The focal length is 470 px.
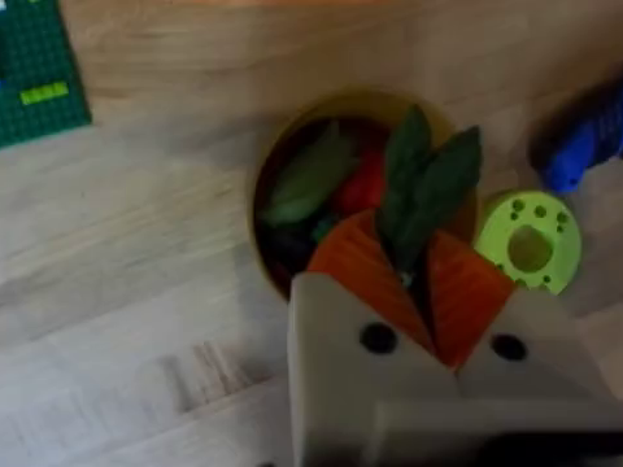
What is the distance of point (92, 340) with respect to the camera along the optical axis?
1.124 feet

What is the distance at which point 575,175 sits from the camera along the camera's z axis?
1.286ft

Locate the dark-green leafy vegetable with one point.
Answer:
[427, 175]

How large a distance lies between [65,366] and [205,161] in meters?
0.187

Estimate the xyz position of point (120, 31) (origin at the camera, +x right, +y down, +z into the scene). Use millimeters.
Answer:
(-146, -153, 350)

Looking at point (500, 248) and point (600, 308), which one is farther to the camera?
point (600, 308)

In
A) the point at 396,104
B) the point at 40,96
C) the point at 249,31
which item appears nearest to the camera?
the point at 396,104

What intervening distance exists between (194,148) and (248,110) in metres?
0.052

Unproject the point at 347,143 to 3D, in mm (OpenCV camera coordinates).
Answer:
(24, -61, 325)

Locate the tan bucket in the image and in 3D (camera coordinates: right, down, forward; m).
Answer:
(275, 247), at (-0.023, 0.009, 0.296)

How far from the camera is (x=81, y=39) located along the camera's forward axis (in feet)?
1.131

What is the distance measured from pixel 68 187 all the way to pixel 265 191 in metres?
0.161

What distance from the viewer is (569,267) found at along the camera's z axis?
0.393m

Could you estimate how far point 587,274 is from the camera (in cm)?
41.8

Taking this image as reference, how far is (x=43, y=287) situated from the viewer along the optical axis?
0.337 m

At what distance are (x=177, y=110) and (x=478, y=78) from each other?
0.247 meters

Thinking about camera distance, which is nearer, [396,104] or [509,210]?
[396,104]

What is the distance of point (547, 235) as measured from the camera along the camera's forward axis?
1.278 feet

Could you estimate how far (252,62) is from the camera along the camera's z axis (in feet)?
1.213
